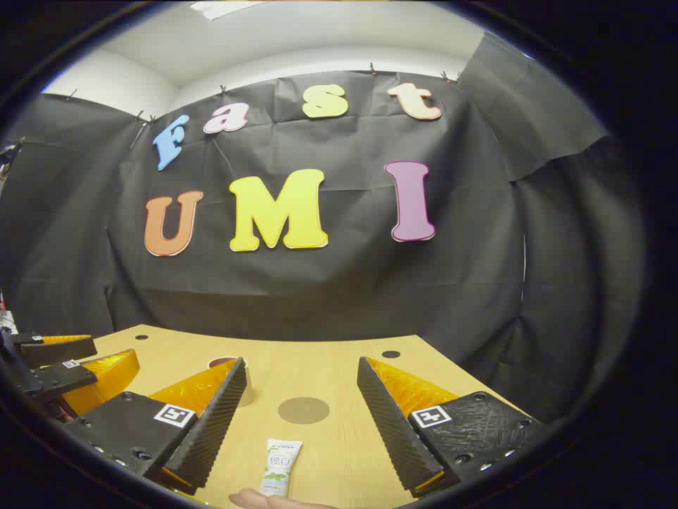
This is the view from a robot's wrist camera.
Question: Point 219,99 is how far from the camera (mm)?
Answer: 793 millimetres

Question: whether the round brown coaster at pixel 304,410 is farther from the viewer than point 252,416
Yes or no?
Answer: yes

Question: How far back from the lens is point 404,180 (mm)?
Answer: 732 millimetres

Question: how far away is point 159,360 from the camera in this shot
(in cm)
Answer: 41.6 centimetres

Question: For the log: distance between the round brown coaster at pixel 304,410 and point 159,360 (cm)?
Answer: 44.8 centimetres

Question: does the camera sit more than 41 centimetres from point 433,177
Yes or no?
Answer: yes

